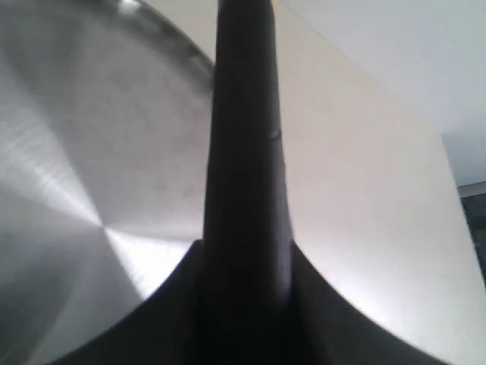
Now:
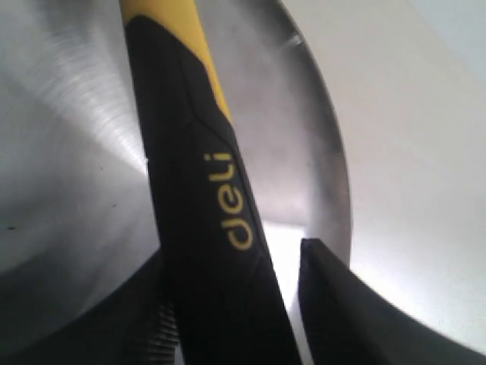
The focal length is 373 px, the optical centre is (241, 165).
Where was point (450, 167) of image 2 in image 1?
[377, 176]
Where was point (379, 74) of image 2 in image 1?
[302, 100]
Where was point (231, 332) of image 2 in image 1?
moved
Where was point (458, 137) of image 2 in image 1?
[381, 148]
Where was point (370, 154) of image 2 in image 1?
[302, 173]
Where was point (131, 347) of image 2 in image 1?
on the gripper
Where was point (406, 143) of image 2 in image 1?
[334, 159]
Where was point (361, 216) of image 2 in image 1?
[299, 231]
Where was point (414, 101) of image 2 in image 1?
[338, 121]
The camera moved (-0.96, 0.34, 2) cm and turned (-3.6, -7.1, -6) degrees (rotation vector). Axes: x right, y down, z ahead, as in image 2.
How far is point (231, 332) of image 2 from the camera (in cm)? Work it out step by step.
In image 1: it moved, so can't triangulate
Depth by eye ≈ 7.5 cm
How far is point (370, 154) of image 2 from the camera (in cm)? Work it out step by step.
In image 1: (302, 173)
Lens distortion: small
Corrected for the turn = (302, 173) rotated by (3.6, 7.1, 6) degrees = (351, 158)
Parallax in x = 351 - 370 = -19 px
Pixels from centre = 351 - 241 = 110 px
Depth = (focal length × move right - pixels from centre × move ahead) / parallax = (373 × (-0.96) - 110 × 2) / (-19) = (-358.08 - 220) / (-19) = -578.08 / (-19) = 30.4 cm
